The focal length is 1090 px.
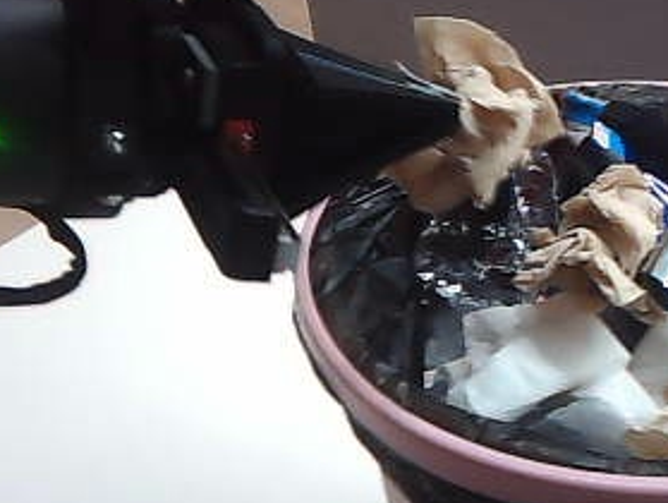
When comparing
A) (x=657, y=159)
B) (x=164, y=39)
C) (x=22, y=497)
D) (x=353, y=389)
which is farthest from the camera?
(x=22, y=497)

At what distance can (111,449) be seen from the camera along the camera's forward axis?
0.722 meters

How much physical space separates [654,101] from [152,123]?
0.263 m

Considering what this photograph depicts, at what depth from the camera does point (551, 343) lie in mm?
369

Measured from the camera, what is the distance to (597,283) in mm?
367

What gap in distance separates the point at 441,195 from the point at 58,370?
512 mm

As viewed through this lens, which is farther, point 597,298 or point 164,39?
point 597,298

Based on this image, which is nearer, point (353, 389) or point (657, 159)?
point (353, 389)

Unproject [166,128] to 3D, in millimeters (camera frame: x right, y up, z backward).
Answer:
(-41, 30, -277)

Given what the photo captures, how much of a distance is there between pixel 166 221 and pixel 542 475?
68.1cm

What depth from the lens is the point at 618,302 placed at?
0.362 metres

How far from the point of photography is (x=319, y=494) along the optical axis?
2.165ft

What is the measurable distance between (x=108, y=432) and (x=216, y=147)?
49.7 centimetres

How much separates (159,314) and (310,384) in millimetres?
151

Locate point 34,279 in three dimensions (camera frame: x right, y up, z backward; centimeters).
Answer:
(-23.2, -2.2, -89.8)

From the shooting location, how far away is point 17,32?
27.0 centimetres

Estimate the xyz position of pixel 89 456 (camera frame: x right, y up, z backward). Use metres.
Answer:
(-0.153, -0.130, -0.720)

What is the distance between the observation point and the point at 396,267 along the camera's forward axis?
41.1 cm

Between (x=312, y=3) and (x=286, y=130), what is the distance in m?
0.705

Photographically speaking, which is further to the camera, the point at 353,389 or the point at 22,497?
the point at 22,497

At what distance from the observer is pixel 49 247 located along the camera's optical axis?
93.5 cm

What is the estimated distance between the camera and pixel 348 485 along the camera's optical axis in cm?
66.2

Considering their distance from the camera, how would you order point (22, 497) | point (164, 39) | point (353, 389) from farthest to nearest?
point (22, 497) → point (353, 389) → point (164, 39)
